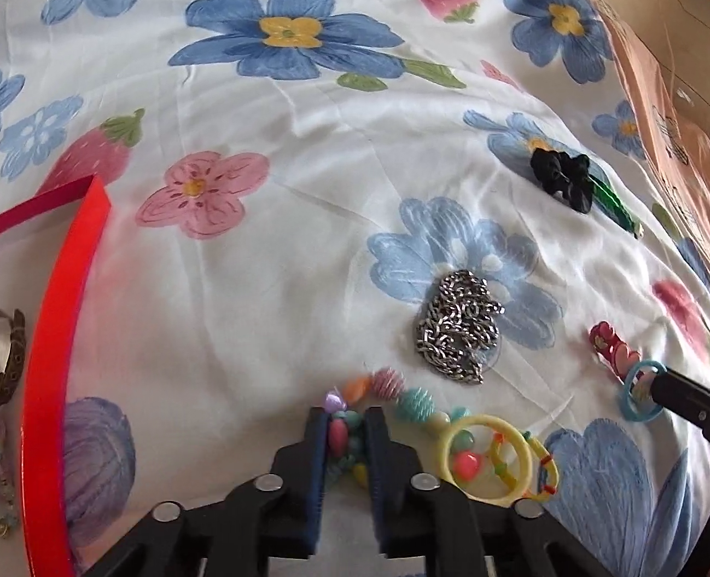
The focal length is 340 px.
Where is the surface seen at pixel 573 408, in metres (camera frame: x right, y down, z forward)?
(0.107, 0.054, 0.131)

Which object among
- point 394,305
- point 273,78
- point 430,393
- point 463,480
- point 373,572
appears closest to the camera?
point 373,572

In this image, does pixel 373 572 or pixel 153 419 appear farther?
pixel 153 419

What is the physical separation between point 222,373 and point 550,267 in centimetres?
19.2

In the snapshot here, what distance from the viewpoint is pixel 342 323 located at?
0.475 feet

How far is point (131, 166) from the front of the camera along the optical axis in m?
0.190

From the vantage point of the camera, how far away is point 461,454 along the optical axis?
0.357 feet

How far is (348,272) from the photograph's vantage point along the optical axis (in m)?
0.160

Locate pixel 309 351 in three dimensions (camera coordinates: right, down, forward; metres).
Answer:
(-0.018, 0.025, 0.135)

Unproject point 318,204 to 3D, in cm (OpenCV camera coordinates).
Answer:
(-2.0, -4.7, 18.3)

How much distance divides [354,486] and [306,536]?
46 millimetres

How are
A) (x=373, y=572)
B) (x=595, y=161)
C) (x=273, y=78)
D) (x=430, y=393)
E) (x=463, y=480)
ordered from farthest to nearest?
(x=595, y=161) > (x=273, y=78) > (x=430, y=393) > (x=463, y=480) > (x=373, y=572)

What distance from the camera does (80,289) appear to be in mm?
131

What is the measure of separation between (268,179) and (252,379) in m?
0.119

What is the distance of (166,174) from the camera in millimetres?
187

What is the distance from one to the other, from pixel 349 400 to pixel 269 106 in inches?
8.78

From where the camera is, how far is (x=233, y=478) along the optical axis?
9.9 centimetres

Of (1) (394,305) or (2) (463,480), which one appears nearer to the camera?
(2) (463,480)

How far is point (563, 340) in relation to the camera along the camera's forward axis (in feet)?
0.514

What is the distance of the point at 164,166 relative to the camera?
0.625ft

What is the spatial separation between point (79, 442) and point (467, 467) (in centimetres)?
15.7

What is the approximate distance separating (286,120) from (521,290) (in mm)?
193
